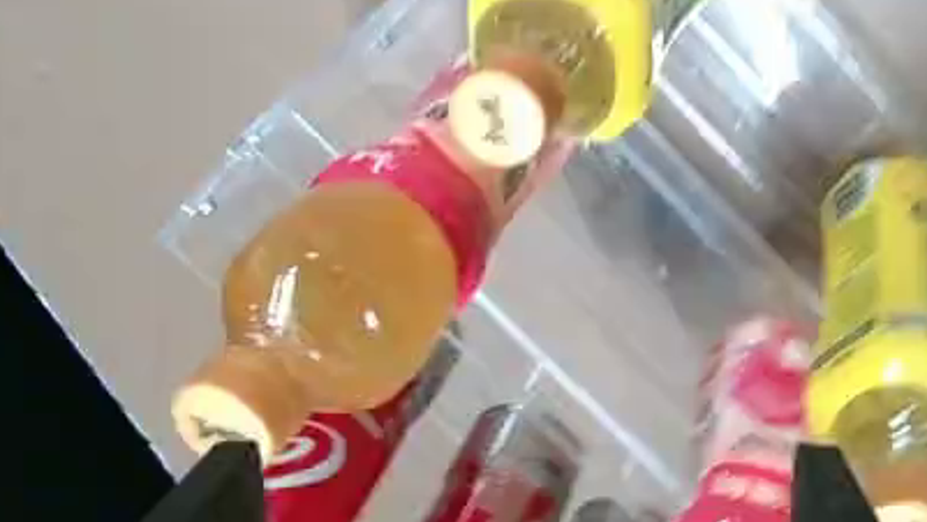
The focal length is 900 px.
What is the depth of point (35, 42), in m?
0.59
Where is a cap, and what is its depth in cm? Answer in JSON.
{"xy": [241, 396], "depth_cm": 22.0}
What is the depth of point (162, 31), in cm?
55.3
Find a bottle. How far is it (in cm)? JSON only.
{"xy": [343, 292], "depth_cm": 25.4}
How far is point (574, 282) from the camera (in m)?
0.55
